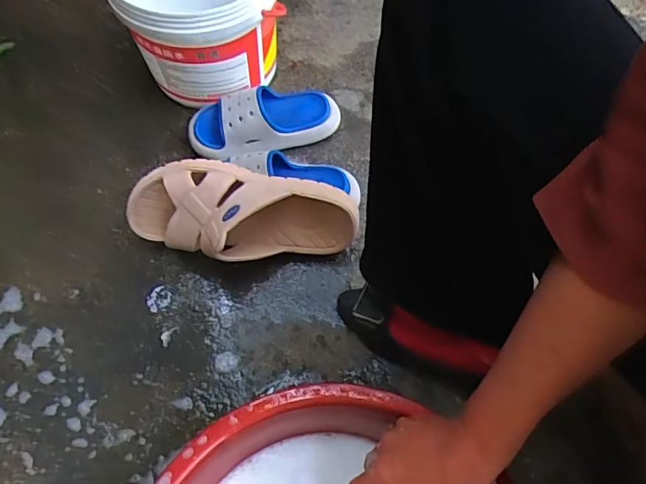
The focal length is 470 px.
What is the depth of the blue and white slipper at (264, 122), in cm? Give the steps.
Edge pixels: (187, 132), (338, 106)
Actual span across the line of sight ~ 22.6 cm
Apparent span = sqrt((338 - 187)**2 + (132 - 106)**2) = 153 px
Depth = focal length * actual span / apparent span = 470 * 22.6 / 153 = 69.4 cm
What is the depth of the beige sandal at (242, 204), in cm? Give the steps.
Edge pixels: (130, 192), (353, 239)
Actual span across the line of sight ~ 28.7 cm
Apparent span = sqrt((353 - 130)**2 + (239 - 192)**2) = 228 px
Depth = focal length * actual span / apparent span = 470 * 28.7 / 228 = 59.2 cm
